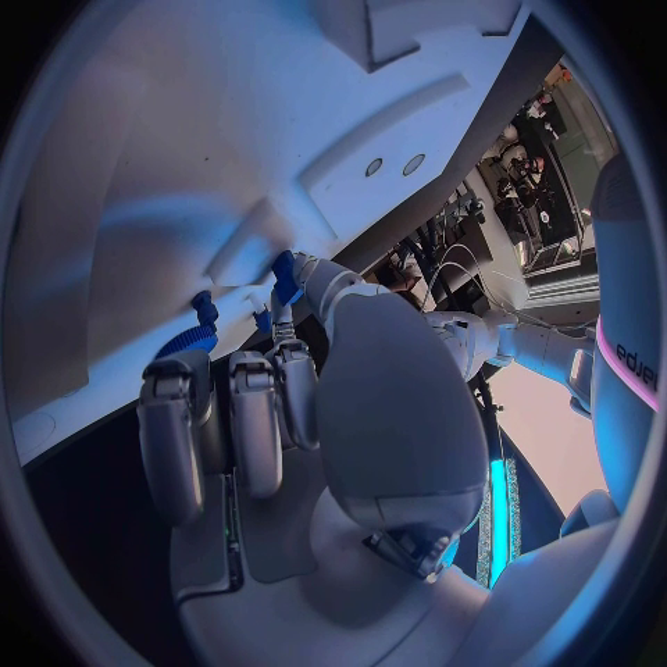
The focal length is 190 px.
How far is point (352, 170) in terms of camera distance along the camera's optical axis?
3.38 inches

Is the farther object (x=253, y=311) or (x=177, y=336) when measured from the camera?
(x=253, y=311)

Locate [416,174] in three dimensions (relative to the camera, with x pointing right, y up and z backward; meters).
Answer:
(0.079, 0.114, -0.135)

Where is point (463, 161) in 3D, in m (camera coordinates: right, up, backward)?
(0.222, 0.225, -0.210)

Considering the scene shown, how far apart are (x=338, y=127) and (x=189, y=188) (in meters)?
0.065

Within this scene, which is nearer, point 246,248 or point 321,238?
point 246,248

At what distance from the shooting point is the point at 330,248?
0.607 feet

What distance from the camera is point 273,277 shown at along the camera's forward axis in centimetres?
14.7

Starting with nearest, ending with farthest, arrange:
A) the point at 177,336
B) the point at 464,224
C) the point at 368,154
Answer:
the point at 368,154 < the point at 177,336 < the point at 464,224

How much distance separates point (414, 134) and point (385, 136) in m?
0.026

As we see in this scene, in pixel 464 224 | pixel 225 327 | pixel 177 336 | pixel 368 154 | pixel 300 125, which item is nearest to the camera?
pixel 300 125

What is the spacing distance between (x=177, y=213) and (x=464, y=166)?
0.397 meters

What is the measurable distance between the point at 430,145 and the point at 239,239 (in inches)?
5.50

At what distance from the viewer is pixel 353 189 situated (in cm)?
10.5

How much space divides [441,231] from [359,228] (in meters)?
1.311

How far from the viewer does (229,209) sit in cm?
6.9

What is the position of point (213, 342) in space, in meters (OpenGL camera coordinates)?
(-0.103, -0.007, -0.151)

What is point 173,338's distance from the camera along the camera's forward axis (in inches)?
4.57

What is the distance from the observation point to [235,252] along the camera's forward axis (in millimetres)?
87

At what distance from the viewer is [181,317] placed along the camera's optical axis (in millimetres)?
105

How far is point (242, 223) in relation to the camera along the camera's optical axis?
81 millimetres
